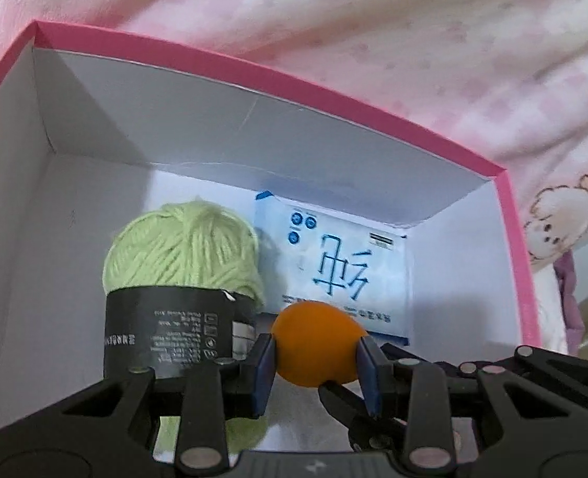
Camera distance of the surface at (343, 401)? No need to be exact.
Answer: Roughly 0.15 meters
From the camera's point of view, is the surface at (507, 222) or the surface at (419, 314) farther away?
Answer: The surface at (419, 314)
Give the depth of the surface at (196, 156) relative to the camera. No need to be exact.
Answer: Roughly 0.23 meters
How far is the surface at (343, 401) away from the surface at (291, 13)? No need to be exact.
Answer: Roughly 0.18 meters
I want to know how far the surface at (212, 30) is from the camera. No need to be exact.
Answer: Roughly 0.18 meters
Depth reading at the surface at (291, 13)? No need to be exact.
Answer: Roughly 0.18 meters
